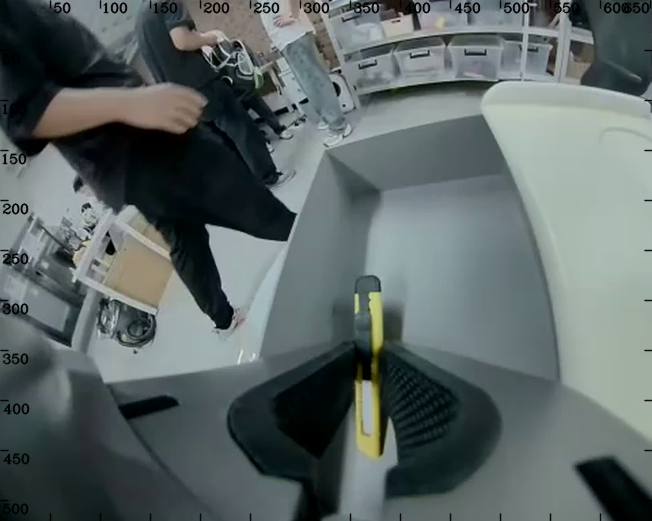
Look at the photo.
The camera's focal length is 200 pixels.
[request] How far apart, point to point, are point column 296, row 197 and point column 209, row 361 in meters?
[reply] 1.190 m.
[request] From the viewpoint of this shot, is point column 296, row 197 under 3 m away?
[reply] Yes.
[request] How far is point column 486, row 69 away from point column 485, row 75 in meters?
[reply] 0.053 m.
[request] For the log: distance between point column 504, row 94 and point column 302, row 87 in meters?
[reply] 1.730 m.
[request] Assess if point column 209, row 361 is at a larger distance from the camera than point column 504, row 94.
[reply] Yes.
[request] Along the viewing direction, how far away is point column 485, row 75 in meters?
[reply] 0.910 m.
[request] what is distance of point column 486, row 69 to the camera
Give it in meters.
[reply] 0.862 m.
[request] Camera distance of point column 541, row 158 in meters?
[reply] 0.053 m.
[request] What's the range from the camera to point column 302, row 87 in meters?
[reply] 1.265 m.
